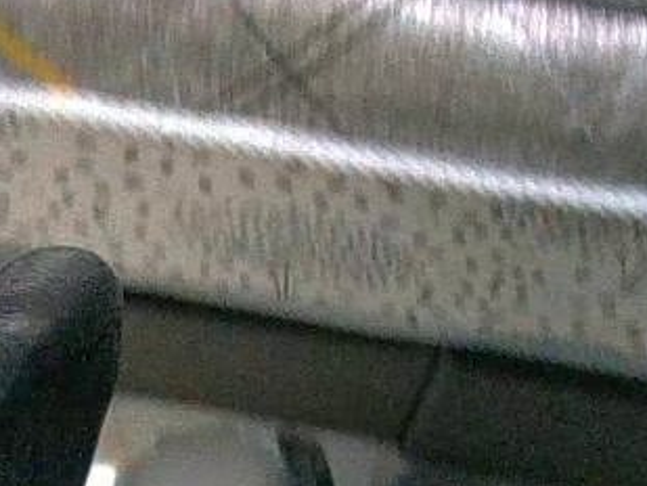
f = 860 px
From this vantage point, how far off is the point at x=386, y=302 in m? Return JSON.
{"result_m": 0.382}
From this vantage point, how far off is the point at x=444, y=233 in m? Return JSON.
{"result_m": 0.323}
From this vantage point, how far off is the point at x=459, y=168 in m? Return JSON.
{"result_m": 0.285}
From this vantage point, how far off is the point at x=413, y=15 in m? Return JSON.
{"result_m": 0.255}
From this vantage point, how far off is the point at x=601, y=168 in m? Return JSON.
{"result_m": 0.277}
From this vantage point, how far off is the point at x=604, y=47 in m? Return JSON.
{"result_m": 0.252}
depth from camera for the point at x=474, y=17
Answer in m. Return JSON.
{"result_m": 0.254}
